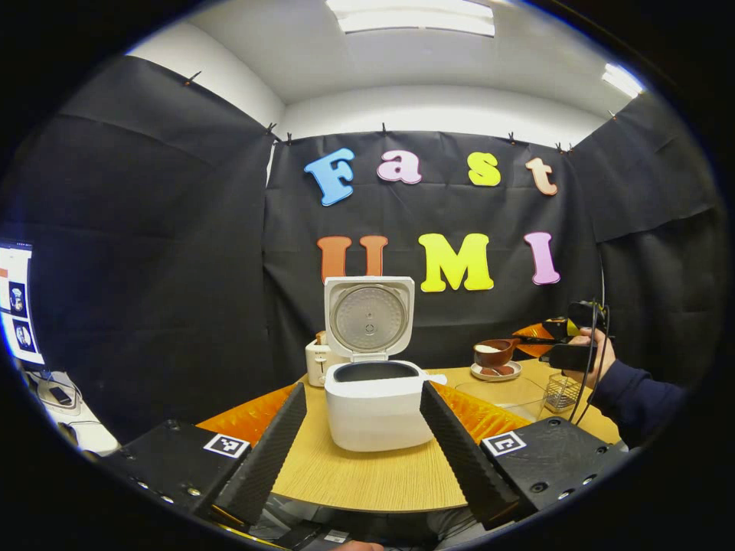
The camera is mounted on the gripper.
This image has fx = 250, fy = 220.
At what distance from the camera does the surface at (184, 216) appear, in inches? about 26.4 inches
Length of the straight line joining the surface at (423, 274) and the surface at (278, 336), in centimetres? about 71.7 centimetres
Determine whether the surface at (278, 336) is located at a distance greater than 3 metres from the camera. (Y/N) N
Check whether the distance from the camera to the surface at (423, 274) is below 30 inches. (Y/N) N
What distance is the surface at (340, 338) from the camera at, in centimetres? about 60.9 centimetres
